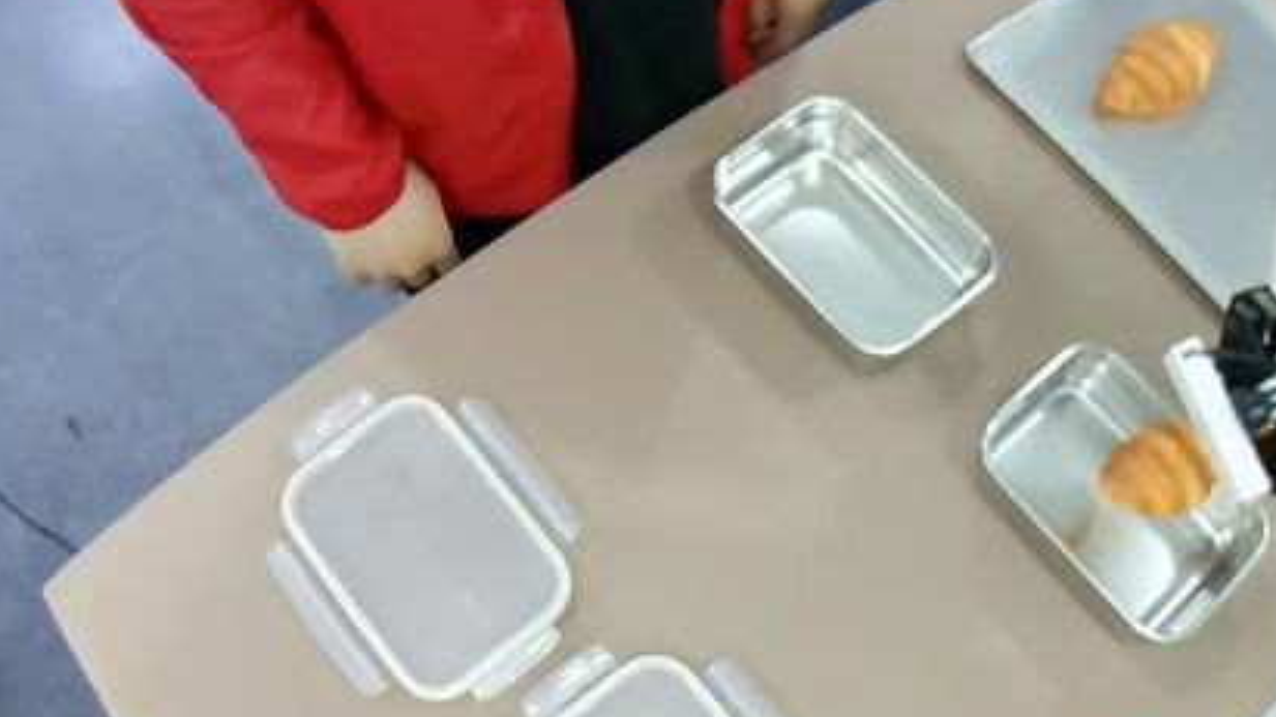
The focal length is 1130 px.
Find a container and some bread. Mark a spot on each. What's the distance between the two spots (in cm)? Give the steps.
Container: at (842, 221), depth ≈ 79.8 cm
Bread: at (1159, 72), depth ≈ 82.5 cm
Gap across the image ≈ 29.4 cm
Depth gap = 82.5 - 79.8 = 2.7 cm
Total distance = √(gap across the image² + depth gap²) = √(29.4² + 2.7²) = 29.5 cm
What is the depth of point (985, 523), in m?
0.74
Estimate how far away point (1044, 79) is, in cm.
85.8
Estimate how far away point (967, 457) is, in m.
0.75
